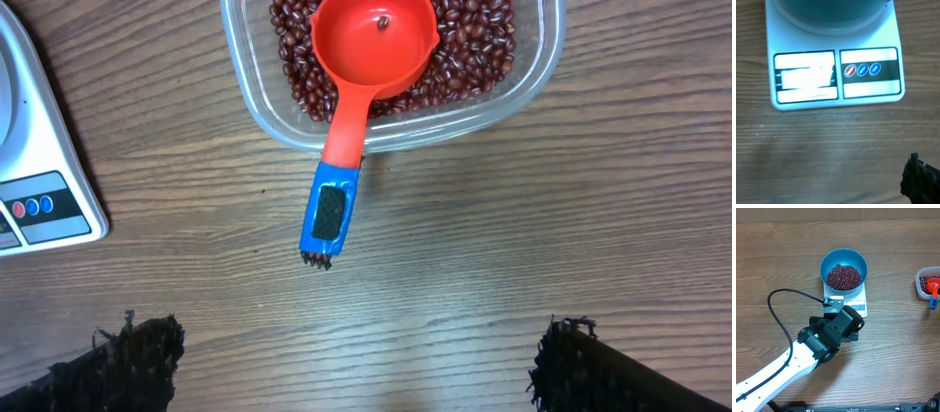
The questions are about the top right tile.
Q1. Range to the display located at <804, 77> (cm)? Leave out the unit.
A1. 20.1

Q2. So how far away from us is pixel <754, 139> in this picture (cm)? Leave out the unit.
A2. 19.9

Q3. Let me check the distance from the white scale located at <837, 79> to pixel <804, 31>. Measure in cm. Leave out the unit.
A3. 6.5

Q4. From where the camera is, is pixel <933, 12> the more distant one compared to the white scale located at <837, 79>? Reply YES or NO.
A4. YES.

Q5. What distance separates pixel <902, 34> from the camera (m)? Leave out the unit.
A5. 0.250

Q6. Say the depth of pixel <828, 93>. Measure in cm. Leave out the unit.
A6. 20.5

